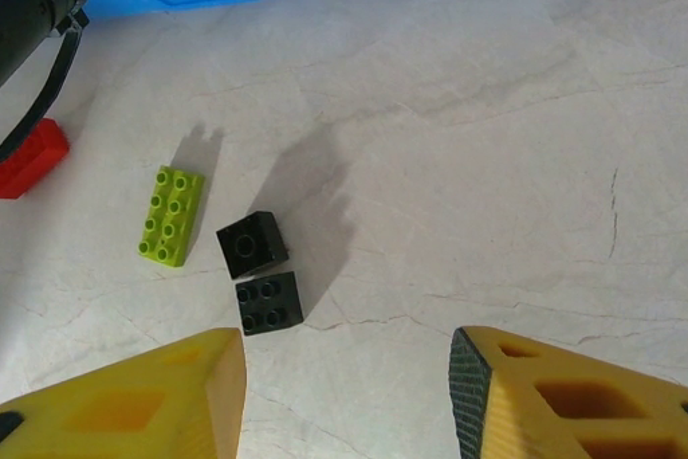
**After a horizontal flip of the image, would the red lego at pixel <11, 179> sit on the left side of the lime green brick at pixel <175, 203>?
(a) no (b) yes**
a

**To decrease the gap between the red lego at pixel <11, 179> and the lime green brick at pixel <175, 203> by moving only the red lego at pixel <11, 179>, do I sweep it right or left in the image?
(a) left (b) right**
b

